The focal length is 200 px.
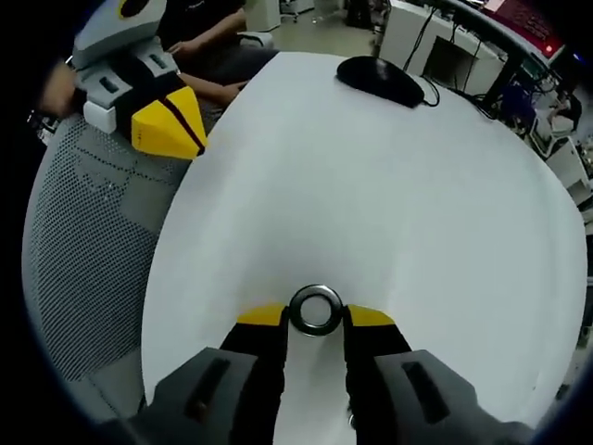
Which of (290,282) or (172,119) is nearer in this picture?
(172,119)

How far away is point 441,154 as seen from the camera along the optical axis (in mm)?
163

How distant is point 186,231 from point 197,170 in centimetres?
6.2

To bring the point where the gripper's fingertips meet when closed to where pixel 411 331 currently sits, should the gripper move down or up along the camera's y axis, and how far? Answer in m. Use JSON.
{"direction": "down", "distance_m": 0.028}

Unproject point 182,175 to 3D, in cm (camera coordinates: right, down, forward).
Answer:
(-12.9, -4.7, 16.8)

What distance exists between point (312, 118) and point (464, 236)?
187 mm

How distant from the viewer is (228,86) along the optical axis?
538 millimetres

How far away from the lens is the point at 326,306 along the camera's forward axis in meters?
0.12

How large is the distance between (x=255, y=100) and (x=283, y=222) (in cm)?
15.8

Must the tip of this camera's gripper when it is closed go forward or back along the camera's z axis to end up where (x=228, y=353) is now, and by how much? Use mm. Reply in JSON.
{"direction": "back", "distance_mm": 68}

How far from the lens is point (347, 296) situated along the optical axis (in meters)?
0.13

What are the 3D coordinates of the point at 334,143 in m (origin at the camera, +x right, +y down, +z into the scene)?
(0.024, -0.071, 0.167)

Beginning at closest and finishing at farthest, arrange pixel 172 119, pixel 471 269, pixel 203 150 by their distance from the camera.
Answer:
pixel 172 119 → pixel 203 150 → pixel 471 269

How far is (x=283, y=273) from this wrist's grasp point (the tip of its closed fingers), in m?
0.03

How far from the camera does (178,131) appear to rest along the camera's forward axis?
0.08 m

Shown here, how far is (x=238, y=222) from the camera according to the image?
145mm

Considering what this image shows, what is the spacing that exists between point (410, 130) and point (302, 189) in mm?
138

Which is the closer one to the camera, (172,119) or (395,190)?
(172,119)

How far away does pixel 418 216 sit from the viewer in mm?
143

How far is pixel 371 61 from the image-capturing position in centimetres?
17.3

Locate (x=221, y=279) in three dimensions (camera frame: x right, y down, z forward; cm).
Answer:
(-6.4, 4.4, 13.1)

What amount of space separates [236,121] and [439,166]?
8.56 inches

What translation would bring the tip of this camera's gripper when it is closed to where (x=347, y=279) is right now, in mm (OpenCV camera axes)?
(16, -15, 2)

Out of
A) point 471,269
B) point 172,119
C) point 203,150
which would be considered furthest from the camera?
point 471,269

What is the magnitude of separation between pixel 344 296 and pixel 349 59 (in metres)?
0.27

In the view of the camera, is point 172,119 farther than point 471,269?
No

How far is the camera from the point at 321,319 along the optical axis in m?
0.12
